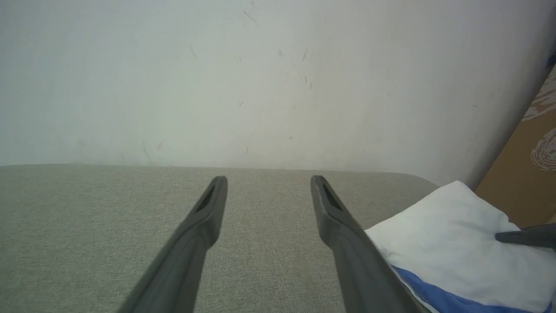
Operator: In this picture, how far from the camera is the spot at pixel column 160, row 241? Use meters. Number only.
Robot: 0.257
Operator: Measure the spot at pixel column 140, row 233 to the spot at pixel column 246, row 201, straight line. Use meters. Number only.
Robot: 0.153
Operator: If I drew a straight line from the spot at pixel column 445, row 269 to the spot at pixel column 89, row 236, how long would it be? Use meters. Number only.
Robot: 0.431
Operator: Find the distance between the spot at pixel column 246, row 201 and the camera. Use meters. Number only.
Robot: 0.357
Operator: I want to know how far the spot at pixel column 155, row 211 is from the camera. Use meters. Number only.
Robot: 0.305
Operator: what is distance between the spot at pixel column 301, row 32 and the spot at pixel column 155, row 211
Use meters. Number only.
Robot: 0.483
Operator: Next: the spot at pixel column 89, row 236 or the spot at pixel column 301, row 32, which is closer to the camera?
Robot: spot at pixel column 89, row 236
